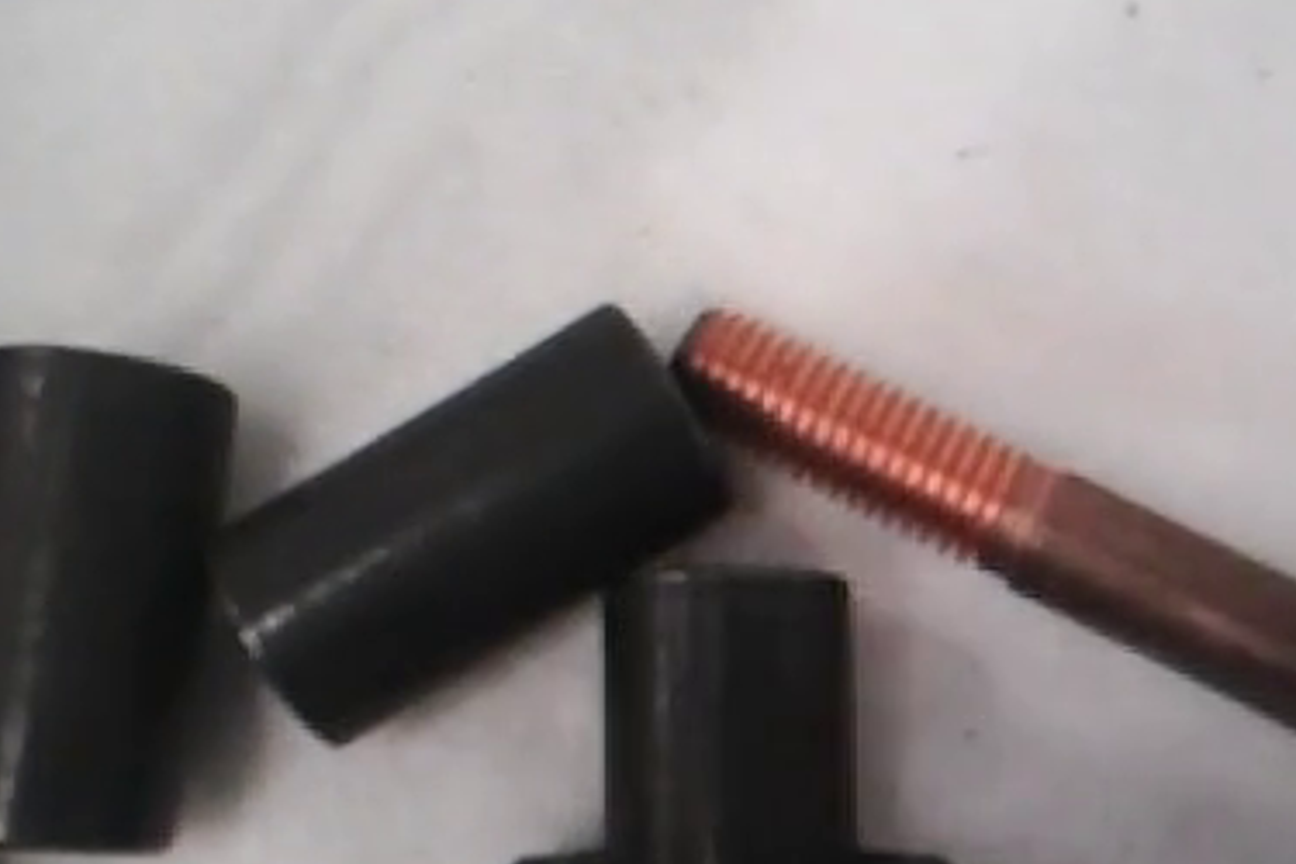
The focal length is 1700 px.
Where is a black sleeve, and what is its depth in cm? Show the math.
Pixel: (727, 706)
Edges: (606, 825), (855, 825)
Apparent size = 855 - 606 = 249 px
Real size ≈ 1.6 cm
Distance = focal length × real size / apparent size = 1700 × 1.6 / 249 = 10.9 cm
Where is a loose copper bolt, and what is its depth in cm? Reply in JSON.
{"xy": [1190, 620], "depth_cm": 11.0}
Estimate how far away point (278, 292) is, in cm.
12.4
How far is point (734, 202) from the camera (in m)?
0.124
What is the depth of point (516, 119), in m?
0.125
